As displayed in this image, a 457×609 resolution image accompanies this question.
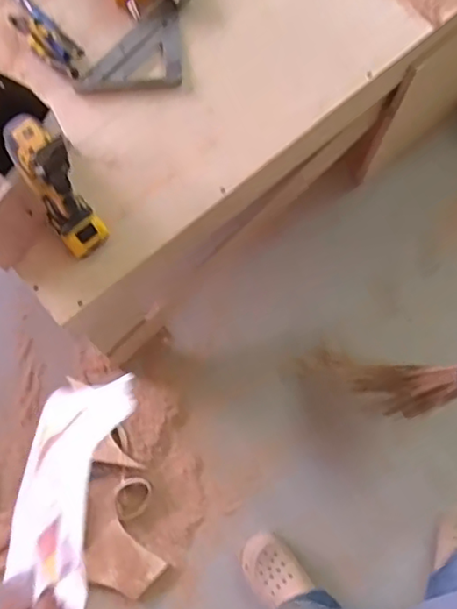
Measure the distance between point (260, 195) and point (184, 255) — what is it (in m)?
0.227

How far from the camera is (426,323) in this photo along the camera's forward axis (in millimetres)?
1453

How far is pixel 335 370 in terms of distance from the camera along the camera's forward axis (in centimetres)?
138.9

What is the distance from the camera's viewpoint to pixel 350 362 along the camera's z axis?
1.396 metres

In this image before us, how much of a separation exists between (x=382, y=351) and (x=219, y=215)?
508mm

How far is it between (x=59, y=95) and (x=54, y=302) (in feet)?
1.154

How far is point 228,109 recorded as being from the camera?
3.269 feet

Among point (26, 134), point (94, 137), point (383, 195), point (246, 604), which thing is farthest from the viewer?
point (383, 195)

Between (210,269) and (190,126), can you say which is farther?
(210,269)

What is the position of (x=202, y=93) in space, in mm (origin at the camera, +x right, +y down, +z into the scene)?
(-43, -341, 997)

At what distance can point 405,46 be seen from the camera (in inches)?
41.16

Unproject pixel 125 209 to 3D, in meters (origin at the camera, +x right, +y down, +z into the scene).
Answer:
(-0.159, -0.145, 0.934)

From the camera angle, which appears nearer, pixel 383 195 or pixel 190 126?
pixel 190 126

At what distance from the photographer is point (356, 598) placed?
1.266m

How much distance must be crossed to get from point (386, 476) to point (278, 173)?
720 millimetres

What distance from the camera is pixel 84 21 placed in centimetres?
101.7

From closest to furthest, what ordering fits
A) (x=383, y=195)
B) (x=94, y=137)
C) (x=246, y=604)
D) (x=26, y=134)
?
(x=26, y=134) → (x=94, y=137) → (x=246, y=604) → (x=383, y=195)

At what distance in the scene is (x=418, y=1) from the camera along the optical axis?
3.482 ft

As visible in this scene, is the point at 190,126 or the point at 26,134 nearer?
the point at 26,134

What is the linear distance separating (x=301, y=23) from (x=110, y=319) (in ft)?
2.086

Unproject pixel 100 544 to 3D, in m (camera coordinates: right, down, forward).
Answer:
(-0.279, 0.524, 1.282)

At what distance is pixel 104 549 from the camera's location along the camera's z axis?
127.6cm

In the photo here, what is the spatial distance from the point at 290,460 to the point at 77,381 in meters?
0.516
